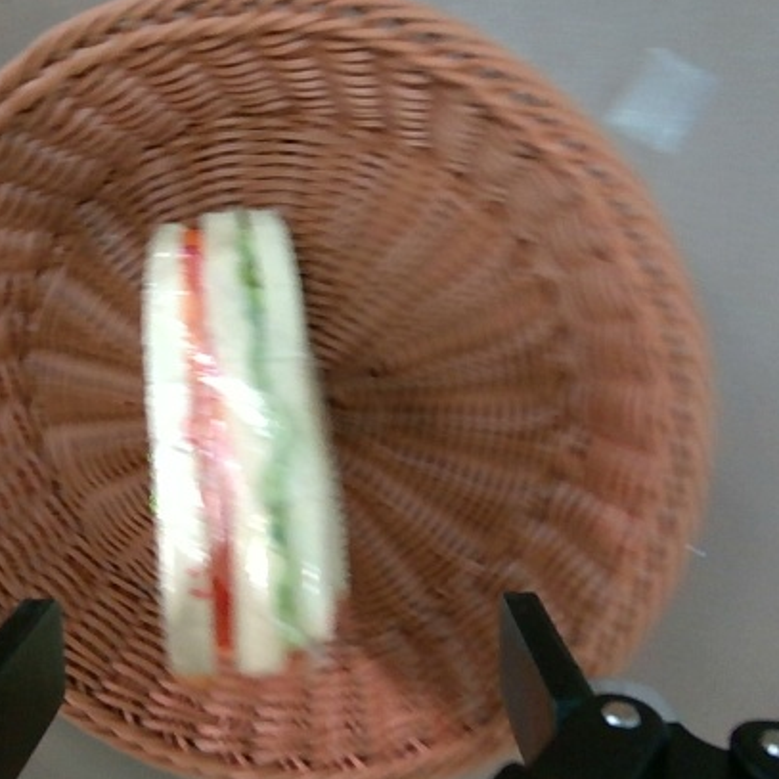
The image puts the sandwich at a depth of 21.4 centimetres.
The end effector points straight at the sandwich after shifting 1.5 centimetres left and 0.9 centimetres up.
